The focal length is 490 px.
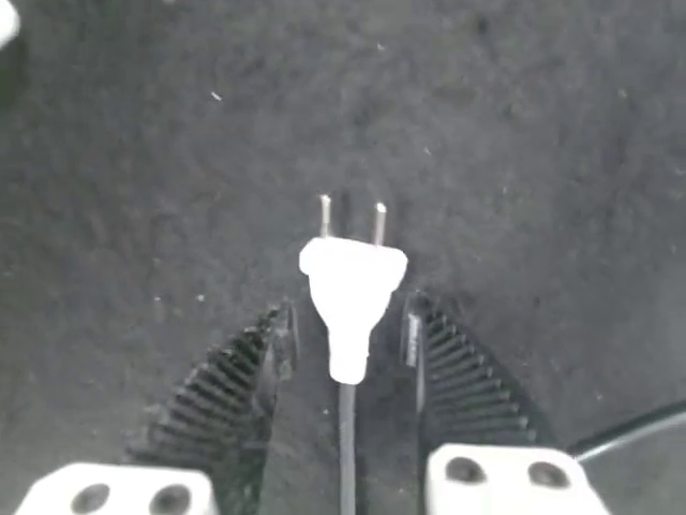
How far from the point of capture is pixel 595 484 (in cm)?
15.6

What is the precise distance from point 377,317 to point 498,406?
34 mm

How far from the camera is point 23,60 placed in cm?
10.5

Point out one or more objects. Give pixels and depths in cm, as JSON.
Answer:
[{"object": "black cloth", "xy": [513, 129], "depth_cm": 11.7}, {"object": "white two-prong plug", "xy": [352, 281], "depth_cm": 11.2}]

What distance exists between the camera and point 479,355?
0.105 m

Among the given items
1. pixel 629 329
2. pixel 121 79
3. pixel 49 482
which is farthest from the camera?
pixel 629 329

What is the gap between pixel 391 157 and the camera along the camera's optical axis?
0.384 ft

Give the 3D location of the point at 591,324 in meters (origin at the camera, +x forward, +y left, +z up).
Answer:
(0.136, -0.071, -0.021)

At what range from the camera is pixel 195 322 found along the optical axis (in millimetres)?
128

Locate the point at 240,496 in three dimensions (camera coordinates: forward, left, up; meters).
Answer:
(0.086, 0.017, -0.043)

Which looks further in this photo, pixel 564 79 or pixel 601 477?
pixel 601 477

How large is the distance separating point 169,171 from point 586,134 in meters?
0.100

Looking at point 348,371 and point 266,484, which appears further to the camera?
point 266,484

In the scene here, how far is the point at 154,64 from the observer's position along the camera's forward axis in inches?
4.21

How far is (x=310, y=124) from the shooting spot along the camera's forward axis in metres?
0.113

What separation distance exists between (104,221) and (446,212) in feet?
0.275

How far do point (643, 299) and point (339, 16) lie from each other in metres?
0.110

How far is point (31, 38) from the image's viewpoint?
0.104 meters
